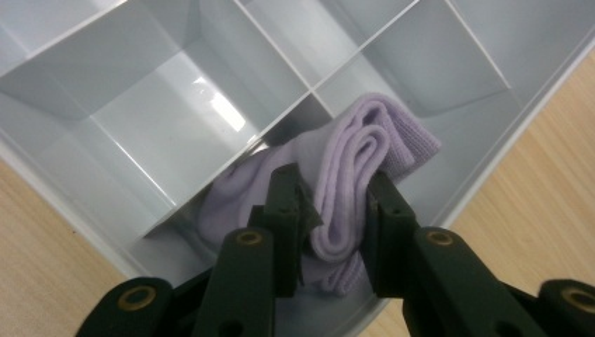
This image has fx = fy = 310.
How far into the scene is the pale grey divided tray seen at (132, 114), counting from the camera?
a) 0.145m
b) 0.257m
a
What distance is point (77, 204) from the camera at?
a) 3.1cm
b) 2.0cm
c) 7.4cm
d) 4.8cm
c
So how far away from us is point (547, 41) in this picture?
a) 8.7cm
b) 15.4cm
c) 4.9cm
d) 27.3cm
b
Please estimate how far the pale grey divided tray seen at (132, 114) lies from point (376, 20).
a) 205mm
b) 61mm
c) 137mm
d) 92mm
c
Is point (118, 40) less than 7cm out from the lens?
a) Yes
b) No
b
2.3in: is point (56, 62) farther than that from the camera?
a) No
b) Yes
b
